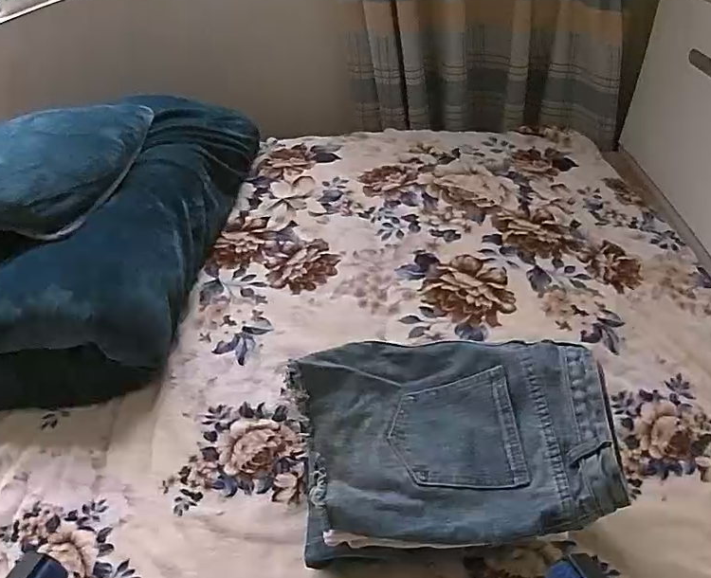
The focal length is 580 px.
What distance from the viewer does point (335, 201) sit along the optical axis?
48.76 inches

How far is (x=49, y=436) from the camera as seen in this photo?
80.5 cm

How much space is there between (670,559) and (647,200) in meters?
0.909

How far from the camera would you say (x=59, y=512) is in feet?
2.287

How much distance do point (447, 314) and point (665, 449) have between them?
1.336 feet

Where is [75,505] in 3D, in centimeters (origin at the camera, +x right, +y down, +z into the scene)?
(-38.8, 29.1, 70.5)

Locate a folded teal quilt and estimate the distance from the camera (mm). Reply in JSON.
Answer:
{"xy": [13, 311], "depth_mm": 791}

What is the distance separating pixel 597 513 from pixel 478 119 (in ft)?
4.408

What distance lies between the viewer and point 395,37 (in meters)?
1.470

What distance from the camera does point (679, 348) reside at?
86.7cm

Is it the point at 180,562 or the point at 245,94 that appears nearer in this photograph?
the point at 180,562

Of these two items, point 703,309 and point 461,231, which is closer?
point 703,309

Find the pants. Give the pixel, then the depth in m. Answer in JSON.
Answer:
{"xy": [455, 450], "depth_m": 0.570}

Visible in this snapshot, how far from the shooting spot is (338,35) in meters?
1.550

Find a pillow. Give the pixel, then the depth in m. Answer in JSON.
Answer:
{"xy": [6, 175], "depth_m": 0.918}

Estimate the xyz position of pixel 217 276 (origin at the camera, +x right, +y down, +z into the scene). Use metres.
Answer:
(-0.256, -0.027, 1.077)

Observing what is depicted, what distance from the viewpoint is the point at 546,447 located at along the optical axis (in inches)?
21.48

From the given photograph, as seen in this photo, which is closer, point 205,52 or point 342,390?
point 342,390

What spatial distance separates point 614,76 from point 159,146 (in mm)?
1182

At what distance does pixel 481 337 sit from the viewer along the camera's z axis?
90.1 cm
